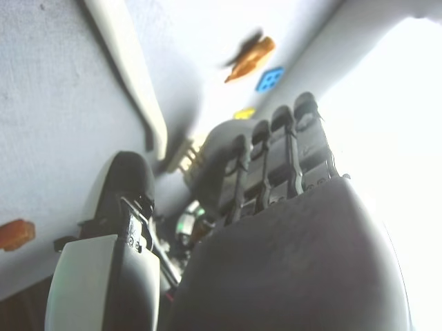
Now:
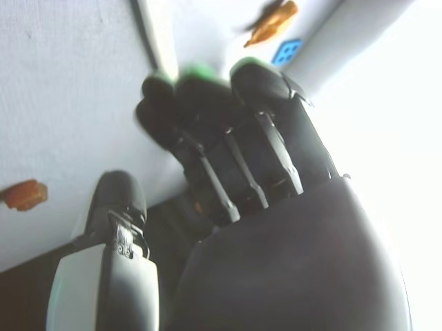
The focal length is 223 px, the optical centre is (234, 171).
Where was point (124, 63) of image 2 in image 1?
[105, 108]
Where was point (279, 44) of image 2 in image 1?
[261, 74]
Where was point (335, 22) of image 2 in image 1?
[315, 50]
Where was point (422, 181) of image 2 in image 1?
[411, 198]
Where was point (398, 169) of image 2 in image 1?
[387, 186]
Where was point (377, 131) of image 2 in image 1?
[363, 150]
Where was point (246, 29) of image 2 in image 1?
[225, 65]
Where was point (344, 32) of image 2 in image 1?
[324, 60]
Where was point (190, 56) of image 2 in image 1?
[172, 95]
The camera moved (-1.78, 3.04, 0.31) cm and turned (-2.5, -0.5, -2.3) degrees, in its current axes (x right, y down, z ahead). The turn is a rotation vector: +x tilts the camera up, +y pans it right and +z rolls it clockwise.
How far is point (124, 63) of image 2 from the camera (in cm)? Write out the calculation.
Match in image 1: (105, 108)
Lens distortion: small
With the camera's turn undone = (105, 108) rotated by (2.5, 0.5, 2.3) degrees = (109, 93)
Disparity in y = 93 - 63 = 30 px
Pixels from centre = 93 - 171 = -78 px
Depth = (focal length * move down - pixels from centre * move ahead) / disparity = (223 * 3.04 - (-78) * 0.31) / 30 = (677.92 - (-24.18)) / 30 = 702.1 / 30 = 23.4 cm
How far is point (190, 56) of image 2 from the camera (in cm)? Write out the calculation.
Match in image 1: (172, 95)
Lens distortion: small
With the camera's turn undone = (172, 95) rotated by (2.5, 0.5, 2.3) degrees = (176, 82)
Disparity in y = 82 - 56 = 26 px
Pixels from centre = 82 - 171 = -89 px
Depth = (focal length * move down - pixels from centre * move ahead) / disparity = (223 * 3.04 - (-89) * 0.31) / 26 = (677.92 - (-27.59)) / 26 = 705.51 / 26 = 27.1 cm
